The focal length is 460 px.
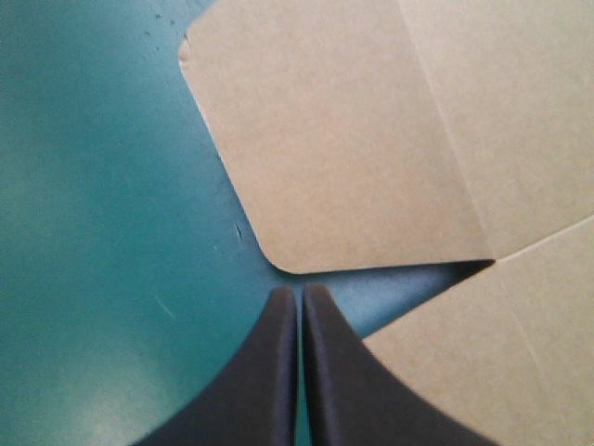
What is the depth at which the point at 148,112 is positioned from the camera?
0.880 ft

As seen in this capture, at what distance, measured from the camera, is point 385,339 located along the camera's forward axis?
0.235 meters

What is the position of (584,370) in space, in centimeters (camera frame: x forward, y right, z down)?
(23.0, 14.4, 8.4)

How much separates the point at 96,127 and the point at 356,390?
24.1 cm

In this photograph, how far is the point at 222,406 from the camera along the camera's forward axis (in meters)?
0.068

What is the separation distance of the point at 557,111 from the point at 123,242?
25.3 cm

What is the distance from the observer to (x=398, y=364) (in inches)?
9.15

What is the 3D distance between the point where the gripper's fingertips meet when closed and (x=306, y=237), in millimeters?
130

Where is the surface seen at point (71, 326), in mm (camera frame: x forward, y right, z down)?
(239, -114, 65)

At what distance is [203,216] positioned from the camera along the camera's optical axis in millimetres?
252

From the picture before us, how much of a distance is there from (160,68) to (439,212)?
0.600ft

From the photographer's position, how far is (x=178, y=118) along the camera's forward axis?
0.268m

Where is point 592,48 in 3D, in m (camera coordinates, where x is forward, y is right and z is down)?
(0.274, 0.177, -0.090)

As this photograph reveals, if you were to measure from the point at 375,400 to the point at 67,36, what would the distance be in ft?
0.954

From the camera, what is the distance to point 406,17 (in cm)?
28.3

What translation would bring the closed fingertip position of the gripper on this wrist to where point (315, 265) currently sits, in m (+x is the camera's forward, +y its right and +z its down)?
(0.125, 0.010, 0.003)

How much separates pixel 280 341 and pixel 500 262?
0.192m

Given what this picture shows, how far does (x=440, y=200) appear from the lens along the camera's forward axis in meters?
0.254

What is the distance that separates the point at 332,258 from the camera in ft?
0.808

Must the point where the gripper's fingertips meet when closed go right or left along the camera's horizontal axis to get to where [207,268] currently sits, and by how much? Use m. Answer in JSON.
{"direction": "left", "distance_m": 0.047}

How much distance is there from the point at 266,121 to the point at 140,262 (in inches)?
4.15

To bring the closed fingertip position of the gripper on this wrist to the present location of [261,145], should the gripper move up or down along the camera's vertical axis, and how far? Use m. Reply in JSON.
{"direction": "up", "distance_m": 0.063}
